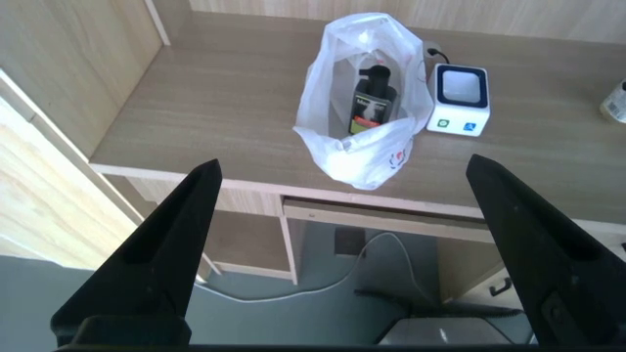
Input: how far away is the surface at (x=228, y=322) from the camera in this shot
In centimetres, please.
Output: 107.0 centimetres
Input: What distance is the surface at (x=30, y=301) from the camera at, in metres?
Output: 1.107 metres
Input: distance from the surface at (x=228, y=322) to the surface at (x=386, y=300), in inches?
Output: 20.9 inches
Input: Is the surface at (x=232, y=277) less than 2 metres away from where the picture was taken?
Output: yes
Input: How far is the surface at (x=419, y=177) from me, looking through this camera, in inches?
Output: 20.9 inches
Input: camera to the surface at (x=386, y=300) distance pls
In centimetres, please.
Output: 110.3 centimetres
